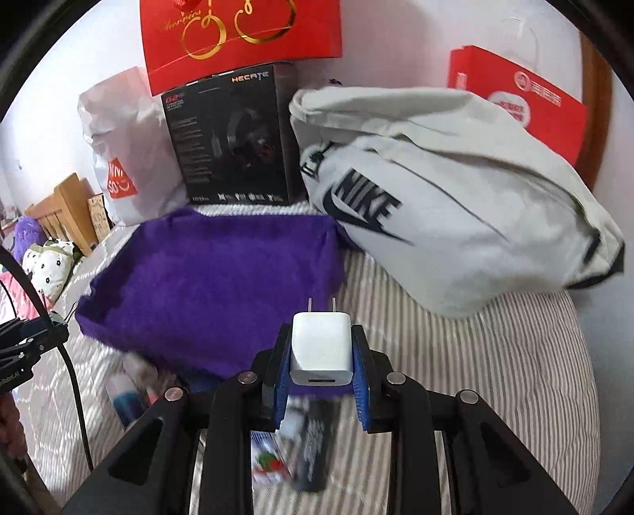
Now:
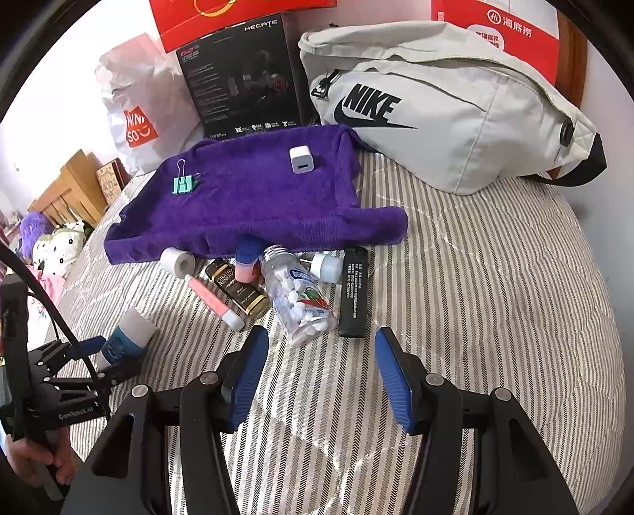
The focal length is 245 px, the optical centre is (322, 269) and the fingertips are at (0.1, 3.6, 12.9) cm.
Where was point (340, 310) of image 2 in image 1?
[296, 468]
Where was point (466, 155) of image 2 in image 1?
[470, 287]
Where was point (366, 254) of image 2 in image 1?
[331, 408]
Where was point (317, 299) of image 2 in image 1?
[271, 465]
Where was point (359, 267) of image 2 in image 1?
[322, 427]
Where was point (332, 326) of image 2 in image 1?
[287, 480]
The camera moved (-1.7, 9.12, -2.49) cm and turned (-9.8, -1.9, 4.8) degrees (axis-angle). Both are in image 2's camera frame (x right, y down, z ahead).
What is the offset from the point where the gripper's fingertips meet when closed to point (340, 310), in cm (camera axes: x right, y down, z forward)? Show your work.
Same point in image 1: (296, 468)
Lens distortion: too large to triangulate
Estimated depth: about 18.3 cm
Right of the camera = (x - centre x) * depth / focal length = (340 - 322) * 18.3 / 245 = 1.3 cm
Down from the camera = (y - centre y) * depth / focal length = (310 - 269) * 18.3 / 245 = 3.1 cm
From the fingertips = (right, down, depth) - fingertips = (1.3, 3.1, 18.3) - (0.1, 3.6, 12.9) = (1.2, -0.5, 5.4) cm
Would closing now pinch that exact spot? no
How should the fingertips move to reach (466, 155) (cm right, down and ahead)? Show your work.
Same point in image 1: (470, 287)
Lens distortion: too large to triangulate
Estimated depth: about 20.0 cm
Right of the camera: about 14.9 cm
Down from the camera: about -11.8 cm
From the fingertips = (right, down, depth) - fingertips = (14.9, -11.8, 20.0) - (0.1, 3.6, 12.9) = (14.8, -15.4, 7.1) cm
Would closing now pinch that exact spot? no
